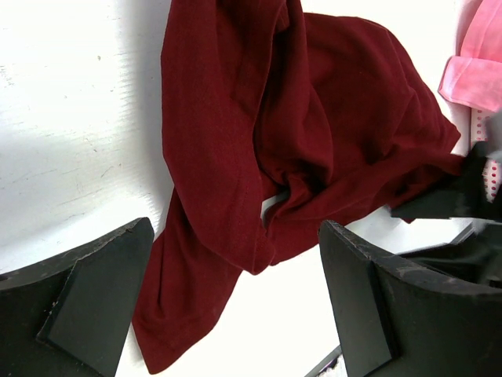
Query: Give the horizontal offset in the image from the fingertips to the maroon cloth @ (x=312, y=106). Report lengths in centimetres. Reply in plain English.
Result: The off-center distance of the maroon cloth @ (x=312, y=106) from the gripper centerline is 5.9 cm right.
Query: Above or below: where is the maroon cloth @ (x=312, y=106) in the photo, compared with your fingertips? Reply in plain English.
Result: The maroon cloth @ (x=312, y=106) appears above the fingertips in the photo.
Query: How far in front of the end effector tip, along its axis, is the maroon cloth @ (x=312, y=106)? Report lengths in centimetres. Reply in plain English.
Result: The axial distance from the jaws to the maroon cloth @ (x=312, y=106) is 13.1 cm.
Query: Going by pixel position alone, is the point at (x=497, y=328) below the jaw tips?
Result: Yes.
